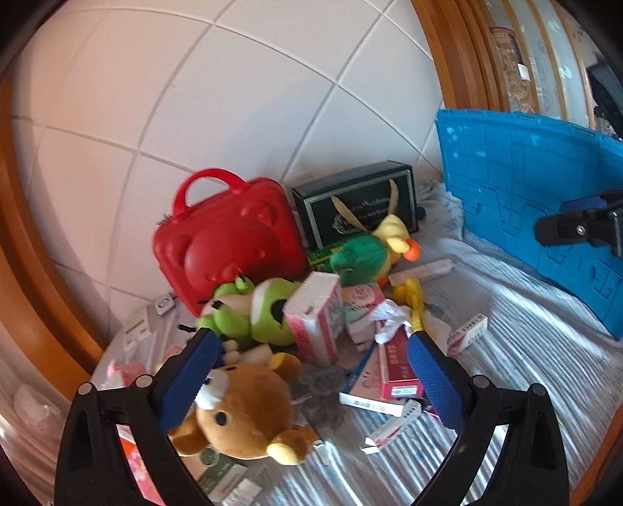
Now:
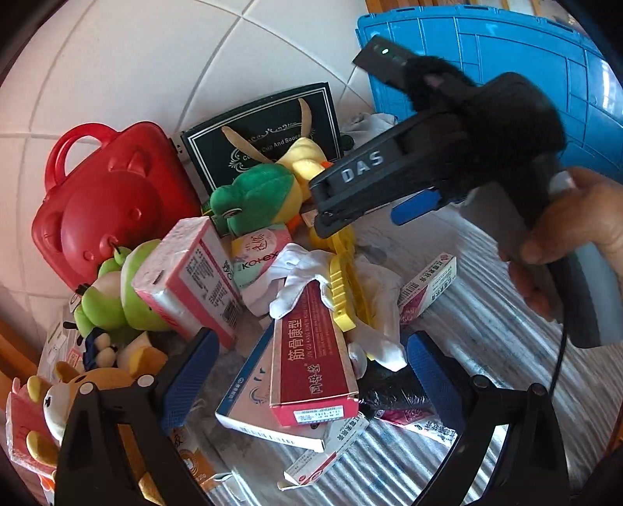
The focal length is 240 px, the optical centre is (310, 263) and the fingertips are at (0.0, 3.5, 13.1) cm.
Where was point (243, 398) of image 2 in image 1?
[358, 385]
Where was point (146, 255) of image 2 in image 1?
[289, 291]
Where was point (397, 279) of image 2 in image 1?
[448, 328]
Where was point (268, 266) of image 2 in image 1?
[370, 311]
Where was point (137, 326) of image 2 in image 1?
[260, 338]
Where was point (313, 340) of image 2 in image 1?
[403, 355]
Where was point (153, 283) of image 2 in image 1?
[305, 313]
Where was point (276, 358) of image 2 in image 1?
[384, 362]
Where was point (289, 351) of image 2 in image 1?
[390, 359]
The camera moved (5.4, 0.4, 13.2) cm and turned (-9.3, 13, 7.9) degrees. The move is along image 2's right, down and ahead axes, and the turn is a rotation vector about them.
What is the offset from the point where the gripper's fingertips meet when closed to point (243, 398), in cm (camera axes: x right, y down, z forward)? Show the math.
In image 1: (358, 385)
Lens distortion: too large to triangulate
Depth by eye ≈ 12.8 cm
Right of the camera ≈ -4.1 cm
Down from the camera ≈ 8.4 cm
From the fingertips = (right, down, depth) − fingertips = (-4.1, 8.4, 12.8) − (0.0, 3.5, 13.1) = (-4.1, 4.9, -0.3) cm
Between the fingers? no
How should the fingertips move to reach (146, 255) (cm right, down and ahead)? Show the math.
In image 1: (289, 291)
Lens distortion: too large to triangulate
Depth by eye ≈ 22.3 cm
Right of the camera ≈ -18.3 cm
Down from the camera ≈ -0.9 cm
From the fingertips = (right, down, depth) − fingertips = (-18.3, -0.9, 22.3) − (0.0, 3.5, 13.1) = (-18.3, -4.4, 9.2) cm
Between the fingers? no
